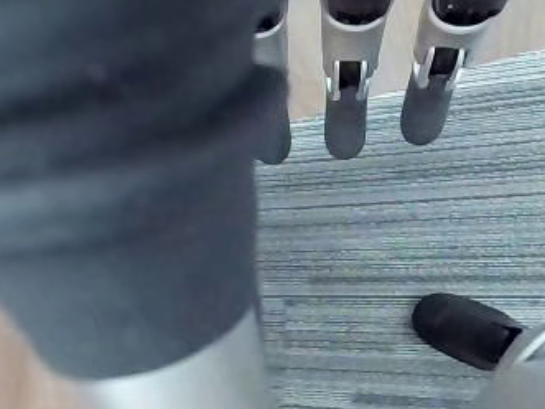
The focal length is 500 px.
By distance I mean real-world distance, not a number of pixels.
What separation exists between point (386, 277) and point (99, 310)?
0.585 m

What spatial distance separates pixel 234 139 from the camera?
0.149 feet

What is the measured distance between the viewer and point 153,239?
0.042 m

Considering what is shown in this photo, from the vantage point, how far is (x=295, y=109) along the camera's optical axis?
63.6cm

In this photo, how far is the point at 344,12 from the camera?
0.131 metres

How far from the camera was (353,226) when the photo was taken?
63.3 cm

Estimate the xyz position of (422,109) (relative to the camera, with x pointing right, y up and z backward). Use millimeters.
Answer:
(51, 32, -175)

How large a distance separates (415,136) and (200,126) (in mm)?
169

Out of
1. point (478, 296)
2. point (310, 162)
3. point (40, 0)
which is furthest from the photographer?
point (310, 162)

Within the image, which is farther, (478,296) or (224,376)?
(478,296)

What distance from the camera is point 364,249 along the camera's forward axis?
621 mm

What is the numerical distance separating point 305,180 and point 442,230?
18.6 centimetres

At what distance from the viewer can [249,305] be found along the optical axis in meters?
0.053

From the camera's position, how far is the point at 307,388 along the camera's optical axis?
60.3cm

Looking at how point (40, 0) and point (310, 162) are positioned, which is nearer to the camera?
point (40, 0)

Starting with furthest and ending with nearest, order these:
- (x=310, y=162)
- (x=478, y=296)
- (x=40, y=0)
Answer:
(x=310, y=162), (x=478, y=296), (x=40, y=0)

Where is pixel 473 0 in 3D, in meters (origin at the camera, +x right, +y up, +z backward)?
(0.043, 0.043, -0.114)

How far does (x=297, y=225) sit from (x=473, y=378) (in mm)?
283

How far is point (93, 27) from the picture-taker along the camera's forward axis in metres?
0.035

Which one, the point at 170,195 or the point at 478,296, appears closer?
the point at 170,195

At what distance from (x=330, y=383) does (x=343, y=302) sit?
0.101 metres

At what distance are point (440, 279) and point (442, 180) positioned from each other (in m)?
0.120

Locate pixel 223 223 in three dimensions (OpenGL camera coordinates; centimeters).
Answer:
(-0.5, -0.2, -4.6)
